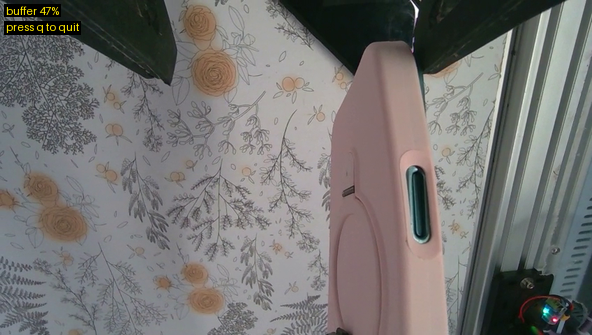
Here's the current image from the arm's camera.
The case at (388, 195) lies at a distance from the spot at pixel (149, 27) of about 83 millimetres.
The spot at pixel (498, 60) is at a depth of 275 millimetres.
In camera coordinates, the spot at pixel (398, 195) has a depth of 77 millimetres.
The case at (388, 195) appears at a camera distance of 80 millimetres.
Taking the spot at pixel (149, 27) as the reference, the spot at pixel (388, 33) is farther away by 163 millimetres.
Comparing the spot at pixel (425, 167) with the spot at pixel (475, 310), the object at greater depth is the spot at pixel (475, 310).
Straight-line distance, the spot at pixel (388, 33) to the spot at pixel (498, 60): 114 millimetres.
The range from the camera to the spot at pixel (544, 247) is 355 millimetres.
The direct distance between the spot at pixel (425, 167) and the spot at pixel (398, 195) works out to 10 millimetres.
